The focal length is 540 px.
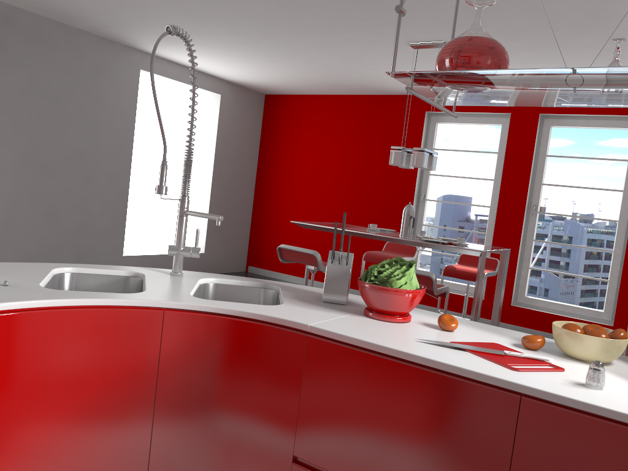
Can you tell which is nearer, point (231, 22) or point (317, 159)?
point (231, 22)

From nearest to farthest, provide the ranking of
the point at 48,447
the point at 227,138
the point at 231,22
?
the point at 48,447
the point at 231,22
the point at 227,138

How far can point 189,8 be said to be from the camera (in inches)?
170

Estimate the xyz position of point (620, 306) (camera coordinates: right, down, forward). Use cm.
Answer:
(306, 71, 543)

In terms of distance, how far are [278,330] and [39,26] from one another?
476 centimetres

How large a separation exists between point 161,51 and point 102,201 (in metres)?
1.76

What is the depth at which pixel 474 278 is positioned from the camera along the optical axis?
491cm

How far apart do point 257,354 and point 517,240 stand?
494 centimetres

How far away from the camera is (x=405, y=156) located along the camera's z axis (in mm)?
4545

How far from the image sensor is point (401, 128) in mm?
6717

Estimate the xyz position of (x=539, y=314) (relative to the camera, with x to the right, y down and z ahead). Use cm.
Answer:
(242, 85, 584)

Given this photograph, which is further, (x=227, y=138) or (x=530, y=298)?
(x=227, y=138)

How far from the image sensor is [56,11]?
488cm

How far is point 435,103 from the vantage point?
1.70 metres

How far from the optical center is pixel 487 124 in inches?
247

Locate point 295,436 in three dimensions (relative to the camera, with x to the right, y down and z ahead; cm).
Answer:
(-5, 60, 161)

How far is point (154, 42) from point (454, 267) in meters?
3.74

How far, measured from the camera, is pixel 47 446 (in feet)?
5.14

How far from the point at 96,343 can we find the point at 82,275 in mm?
525

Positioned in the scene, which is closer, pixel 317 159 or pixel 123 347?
pixel 123 347

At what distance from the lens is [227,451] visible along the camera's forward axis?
1.70 m

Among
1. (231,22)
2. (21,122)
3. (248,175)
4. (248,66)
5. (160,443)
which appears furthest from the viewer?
(248,175)

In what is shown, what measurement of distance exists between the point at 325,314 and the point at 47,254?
458 cm
